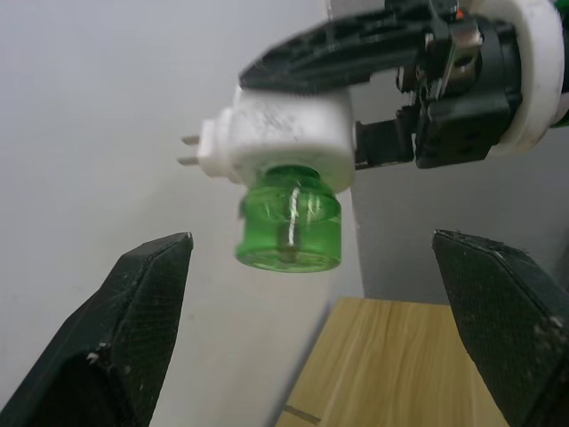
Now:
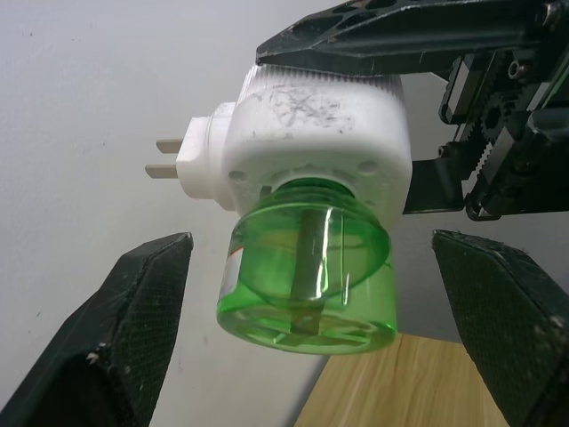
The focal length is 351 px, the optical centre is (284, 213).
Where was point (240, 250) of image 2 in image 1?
moved
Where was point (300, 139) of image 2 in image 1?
moved
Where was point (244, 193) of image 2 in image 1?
moved
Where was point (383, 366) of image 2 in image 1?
[374, 333]
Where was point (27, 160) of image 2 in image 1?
out of view
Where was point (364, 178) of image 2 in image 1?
moved
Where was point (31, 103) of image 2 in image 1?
out of view
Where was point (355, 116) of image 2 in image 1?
moved
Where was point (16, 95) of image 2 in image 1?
out of view
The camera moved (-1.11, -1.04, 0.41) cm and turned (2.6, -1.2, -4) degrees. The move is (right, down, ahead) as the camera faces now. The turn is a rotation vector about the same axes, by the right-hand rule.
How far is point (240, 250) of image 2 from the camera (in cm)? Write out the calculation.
Same point in image 1: it moved, so can't triangulate
Depth: about 8.6 cm
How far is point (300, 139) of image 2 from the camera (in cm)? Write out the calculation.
Same point in image 1: it moved, so can't triangulate
Depth: about 8.0 cm
